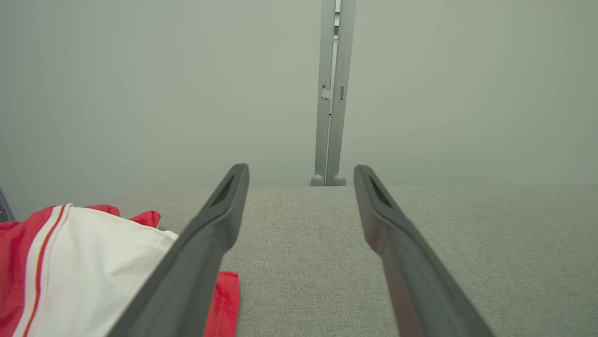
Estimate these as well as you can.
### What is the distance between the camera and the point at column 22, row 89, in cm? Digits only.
62.9

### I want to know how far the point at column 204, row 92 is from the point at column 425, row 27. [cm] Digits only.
58.2

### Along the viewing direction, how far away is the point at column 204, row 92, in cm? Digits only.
66.8

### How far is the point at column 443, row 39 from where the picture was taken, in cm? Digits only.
64.2

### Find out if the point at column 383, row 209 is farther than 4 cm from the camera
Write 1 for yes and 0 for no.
1

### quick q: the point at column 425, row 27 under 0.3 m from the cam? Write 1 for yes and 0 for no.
0

